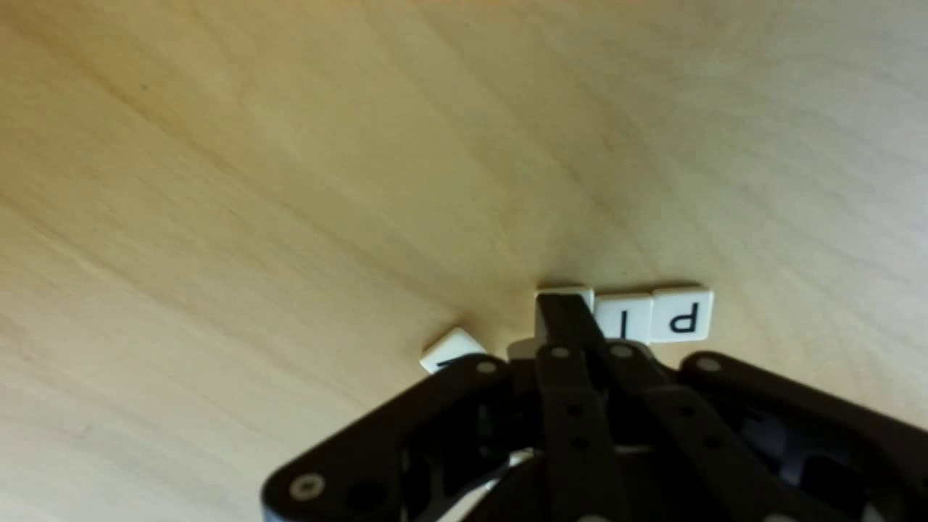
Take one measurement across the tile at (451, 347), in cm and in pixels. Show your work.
Real size ~ 1.9 cm
Endpoints: (420, 359), (473, 339)
Apparent size = sqrt((473 - 420)**2 + (359 - 339)**2) = 57 px
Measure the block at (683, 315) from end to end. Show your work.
Real size ~ 1.9 cm
Endpoints: (652, 315), (711, 315)
Apparent size = 711 - 652 = 59 px
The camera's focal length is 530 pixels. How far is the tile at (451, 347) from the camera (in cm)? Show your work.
Depth = focal length * real size / apparent size = 530 * 1.9 / 57 = 17.7 cm
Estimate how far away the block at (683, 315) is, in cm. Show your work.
Depth = focal length * real size / apparent size = 530 * 1.9 / 59 = 17.1 cm
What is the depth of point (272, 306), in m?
0.176
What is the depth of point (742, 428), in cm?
11.4
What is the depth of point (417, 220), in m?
0.162
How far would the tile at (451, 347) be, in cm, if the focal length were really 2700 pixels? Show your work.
Depth = focal length * real size / apparent size = 2700 * 1.9 / 57 = 90.0 cm
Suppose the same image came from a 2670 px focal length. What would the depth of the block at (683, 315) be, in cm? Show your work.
Depth = focal length * real size / apparent size = 2670 * 1.9 / 59 = 86.0 cm
